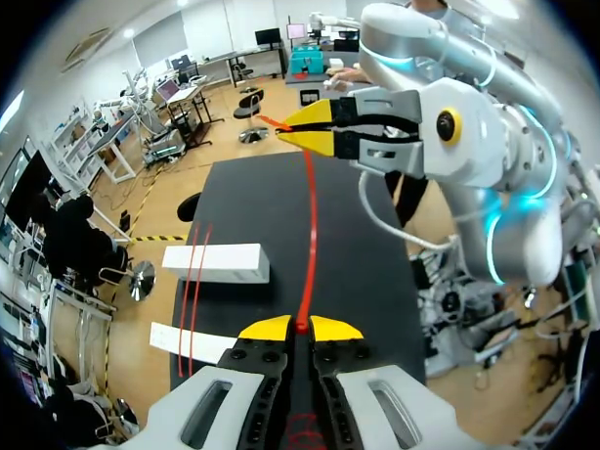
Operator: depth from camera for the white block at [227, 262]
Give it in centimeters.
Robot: about 45.0 cm
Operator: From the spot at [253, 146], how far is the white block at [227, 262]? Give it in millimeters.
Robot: about 2047 mm
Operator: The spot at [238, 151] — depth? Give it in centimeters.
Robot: about 218.9 cm
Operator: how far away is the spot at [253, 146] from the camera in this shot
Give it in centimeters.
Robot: about 220.7 cm
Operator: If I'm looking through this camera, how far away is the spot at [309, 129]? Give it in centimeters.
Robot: about 16.1 cm
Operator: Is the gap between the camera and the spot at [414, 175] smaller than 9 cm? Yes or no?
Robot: no
